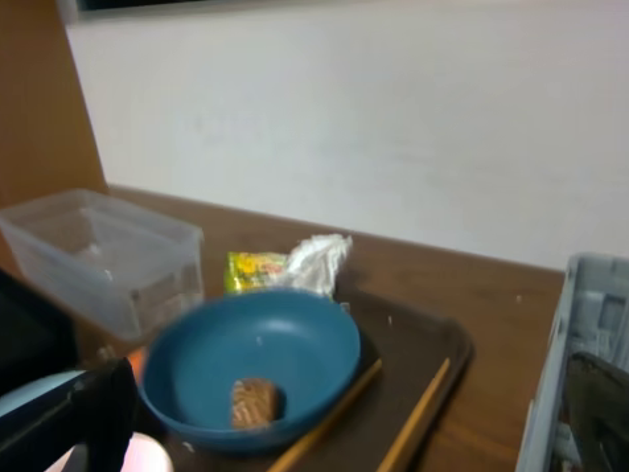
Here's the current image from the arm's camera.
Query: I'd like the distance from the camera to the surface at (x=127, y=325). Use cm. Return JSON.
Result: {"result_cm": 49.8}
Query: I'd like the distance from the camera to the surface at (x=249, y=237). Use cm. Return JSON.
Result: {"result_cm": 75.1}
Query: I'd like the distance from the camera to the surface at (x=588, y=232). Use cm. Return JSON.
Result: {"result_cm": 54.7}
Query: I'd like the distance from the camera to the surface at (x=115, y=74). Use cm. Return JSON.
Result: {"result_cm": 91.4}
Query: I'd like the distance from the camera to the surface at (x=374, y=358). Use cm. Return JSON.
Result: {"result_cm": 44.9}
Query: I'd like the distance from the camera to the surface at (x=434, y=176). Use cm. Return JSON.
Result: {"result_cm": 63.2}
